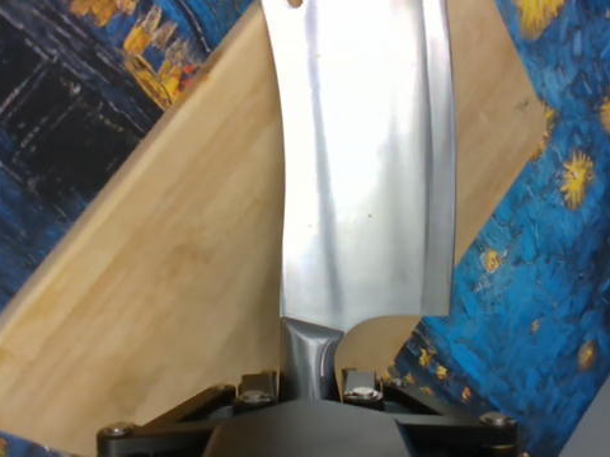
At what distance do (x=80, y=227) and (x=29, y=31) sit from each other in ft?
0.26

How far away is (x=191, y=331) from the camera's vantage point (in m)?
0.29

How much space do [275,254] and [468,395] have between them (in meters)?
0.29

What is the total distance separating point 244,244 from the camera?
0.29 metres

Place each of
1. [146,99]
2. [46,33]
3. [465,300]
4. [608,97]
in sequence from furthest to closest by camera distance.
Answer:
1. [608,97]
2. [465,300]
3. [146,99]
4. [46,33]

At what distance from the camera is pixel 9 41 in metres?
0.22

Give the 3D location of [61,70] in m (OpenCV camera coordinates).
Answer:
(-0.095, -0.062, 0.229)

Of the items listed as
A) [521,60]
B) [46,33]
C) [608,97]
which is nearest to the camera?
[46,33]

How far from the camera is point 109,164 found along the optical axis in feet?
0.82

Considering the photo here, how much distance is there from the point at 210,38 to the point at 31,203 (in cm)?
10.4

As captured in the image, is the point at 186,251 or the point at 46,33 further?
the point at 186,251

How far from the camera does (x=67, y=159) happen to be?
24.1 cm

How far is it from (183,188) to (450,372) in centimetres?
31.4

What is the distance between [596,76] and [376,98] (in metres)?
0.34

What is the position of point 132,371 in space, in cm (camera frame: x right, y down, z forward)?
(-8.1, 6.7, 27.4)

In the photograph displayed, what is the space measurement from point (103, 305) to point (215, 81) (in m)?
0.11

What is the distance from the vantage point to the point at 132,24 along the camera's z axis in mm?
238

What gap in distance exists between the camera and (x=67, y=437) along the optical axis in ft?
0.87

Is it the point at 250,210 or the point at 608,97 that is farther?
the point at 608,97

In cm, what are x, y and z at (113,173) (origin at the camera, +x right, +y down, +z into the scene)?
(-8.3, -2.4, 25.4)

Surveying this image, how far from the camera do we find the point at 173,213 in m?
0.26

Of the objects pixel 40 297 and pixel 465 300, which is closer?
pixel 40 297

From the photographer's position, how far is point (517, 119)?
1.301 ft
